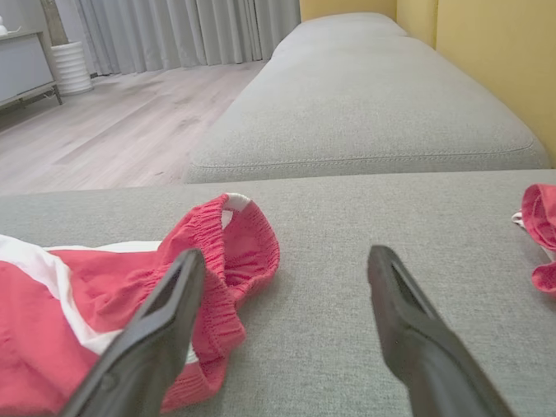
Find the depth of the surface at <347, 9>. 100.3 inches.
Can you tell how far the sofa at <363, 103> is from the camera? 27.0 inches.
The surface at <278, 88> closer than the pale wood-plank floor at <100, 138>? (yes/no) Yes.
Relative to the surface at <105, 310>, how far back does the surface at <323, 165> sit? 15.8 inches.
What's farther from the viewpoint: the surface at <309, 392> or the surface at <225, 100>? The surface at <225, 100>.
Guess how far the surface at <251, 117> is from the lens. 28.3 inches.
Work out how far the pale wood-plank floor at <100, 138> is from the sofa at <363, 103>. 66.8 inches.
